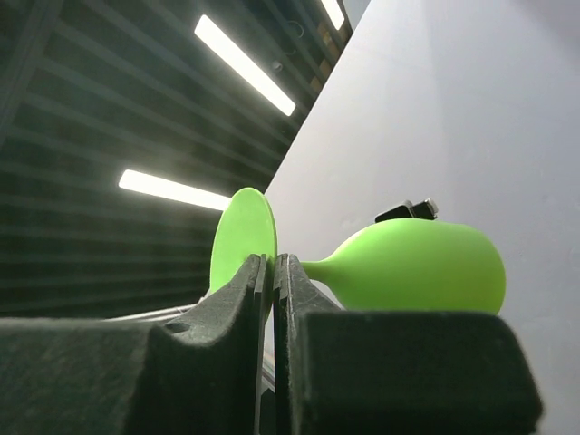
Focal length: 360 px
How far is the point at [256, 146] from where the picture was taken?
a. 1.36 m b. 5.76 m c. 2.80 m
c
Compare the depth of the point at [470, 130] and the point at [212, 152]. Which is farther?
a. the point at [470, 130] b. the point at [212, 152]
b
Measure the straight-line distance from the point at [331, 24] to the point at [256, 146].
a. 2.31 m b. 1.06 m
b
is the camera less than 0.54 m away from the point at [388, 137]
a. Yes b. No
b
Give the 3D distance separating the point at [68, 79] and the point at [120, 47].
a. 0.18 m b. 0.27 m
b
